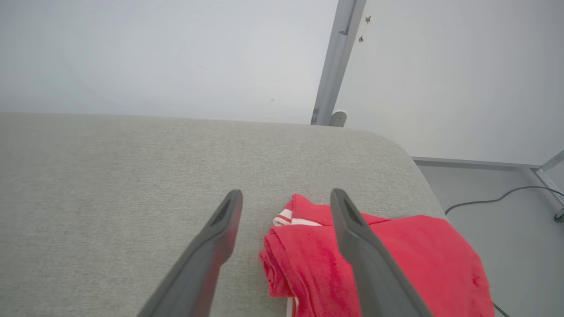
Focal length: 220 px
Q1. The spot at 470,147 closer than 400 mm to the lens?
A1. No.

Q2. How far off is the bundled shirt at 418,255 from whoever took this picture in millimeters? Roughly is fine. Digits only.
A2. 189

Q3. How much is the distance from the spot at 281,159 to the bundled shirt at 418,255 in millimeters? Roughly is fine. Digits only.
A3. 194

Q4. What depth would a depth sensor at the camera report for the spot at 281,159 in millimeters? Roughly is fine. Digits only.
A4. 313

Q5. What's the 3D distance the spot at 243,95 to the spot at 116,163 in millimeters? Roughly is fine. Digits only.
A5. 319

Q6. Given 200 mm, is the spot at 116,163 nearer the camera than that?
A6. No.

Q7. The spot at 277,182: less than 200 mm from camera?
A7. No.

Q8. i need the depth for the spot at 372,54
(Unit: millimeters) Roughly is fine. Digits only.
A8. 559

